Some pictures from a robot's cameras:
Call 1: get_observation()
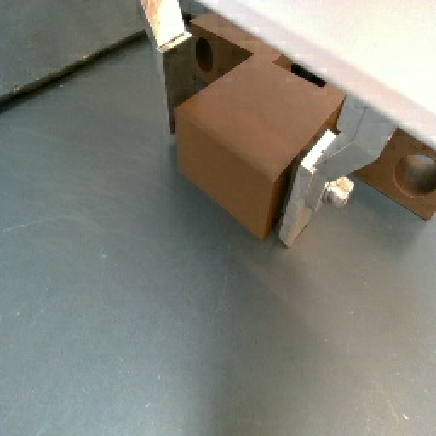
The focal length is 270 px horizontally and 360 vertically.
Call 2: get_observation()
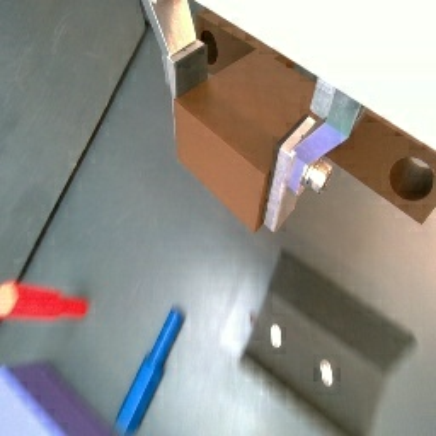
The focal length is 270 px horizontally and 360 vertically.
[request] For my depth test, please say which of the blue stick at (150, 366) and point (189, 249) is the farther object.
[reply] point (189, 249)
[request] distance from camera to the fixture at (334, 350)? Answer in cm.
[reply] approx. 25.1 centimetres
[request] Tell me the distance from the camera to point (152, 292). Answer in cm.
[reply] approx. 30.3 centimetres
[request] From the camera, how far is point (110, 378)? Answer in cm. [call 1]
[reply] approx. 9.7 centimetres
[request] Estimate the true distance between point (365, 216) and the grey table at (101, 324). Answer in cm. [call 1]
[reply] approx. 13.6 centimetres
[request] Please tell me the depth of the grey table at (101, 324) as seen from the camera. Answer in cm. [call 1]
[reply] approx. 10.8 centimetres
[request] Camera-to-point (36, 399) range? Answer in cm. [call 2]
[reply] approx. 25.2 centimetres
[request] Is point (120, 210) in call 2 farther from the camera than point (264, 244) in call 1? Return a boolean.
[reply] true
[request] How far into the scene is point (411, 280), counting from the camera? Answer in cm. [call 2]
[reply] approx. 25.8 centimetres
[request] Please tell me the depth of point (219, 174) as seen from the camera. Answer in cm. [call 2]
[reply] approx. 14.2 centimetres
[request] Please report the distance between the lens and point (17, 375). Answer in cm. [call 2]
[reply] approx. 26.2 centimetres
